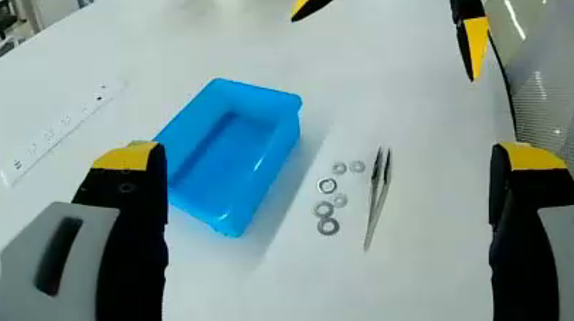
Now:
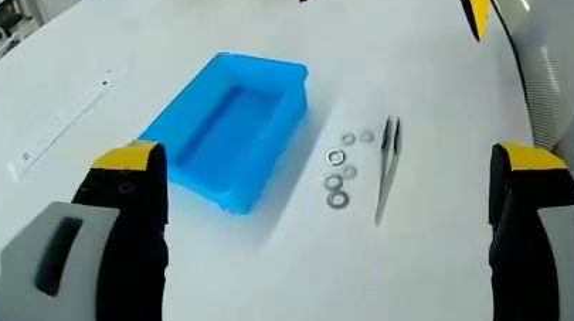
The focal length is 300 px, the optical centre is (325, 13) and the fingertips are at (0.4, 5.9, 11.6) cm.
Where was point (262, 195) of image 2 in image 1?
[254, 220]
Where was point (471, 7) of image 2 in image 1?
[468, 46]
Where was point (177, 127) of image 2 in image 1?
[173, 149]
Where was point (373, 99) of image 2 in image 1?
[365, 131]
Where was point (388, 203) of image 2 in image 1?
[377, 231]
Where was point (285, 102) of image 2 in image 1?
[279, 130]
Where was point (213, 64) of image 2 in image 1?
[209, 88]
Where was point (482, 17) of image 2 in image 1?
[478, 56]
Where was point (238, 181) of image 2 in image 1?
[231, 205]
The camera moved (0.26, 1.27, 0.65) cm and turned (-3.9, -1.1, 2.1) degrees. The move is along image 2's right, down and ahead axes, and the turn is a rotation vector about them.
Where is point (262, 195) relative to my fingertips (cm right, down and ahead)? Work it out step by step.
Same point in image 1: (254, 220)
Lens distortion: too large to triangulate
Depth ≈ 22.9 cm
Right of the camera ≈ -5.7 cm
Down from the camera ≈ 16.4 cm
From the fingertips = (right, down, depth) - fingertips = (-5.7, 16.4, 22.9) - (0.4, 5.9, 11.6) = (-6.1, 10.5, 11.3) cm
Between the fingers? no
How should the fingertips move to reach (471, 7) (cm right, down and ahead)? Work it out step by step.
Same point in image 1: (468, 46)
Lens distortion: too large to triangulate
Depth ≈ 21.4 cm
Right of the camera ≈ 11.3 cm
Down from the camera ≈ -0.5 cm
From the fingertips = (right, down, depth) - fingertips = (11.3, -0.5, 21.4) - (0.4, 5.9, 11.6) = (10.9, -6.4, 9.8) cm
Between the fingers? no
